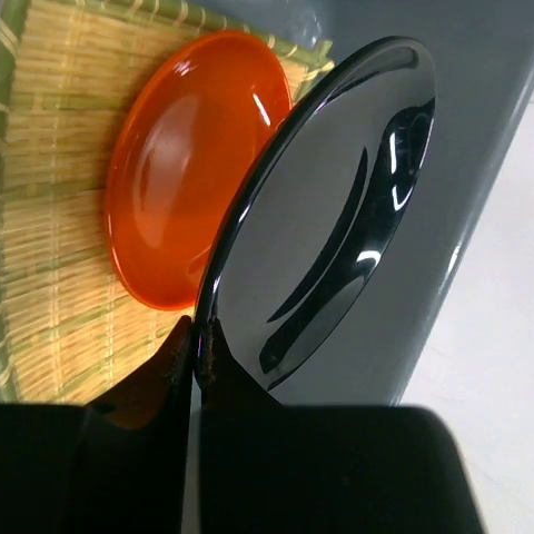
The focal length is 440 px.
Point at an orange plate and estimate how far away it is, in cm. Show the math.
Pixel: (178, 179)
Endpoints: (123, 284), (246, 34)
Size in the image = sqrt((246 - 123)**2 + (284 - 34)**2) = 279 px
Physical size ~ 14.0 cm
Depth = focal length * physical size / size in the image = 440 * 14.0 / 279 = 22.1 cm
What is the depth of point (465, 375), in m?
0.62
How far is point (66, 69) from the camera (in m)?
0.16
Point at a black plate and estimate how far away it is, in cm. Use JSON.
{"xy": [339, 213], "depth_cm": 21.1}
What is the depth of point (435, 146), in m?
0.28
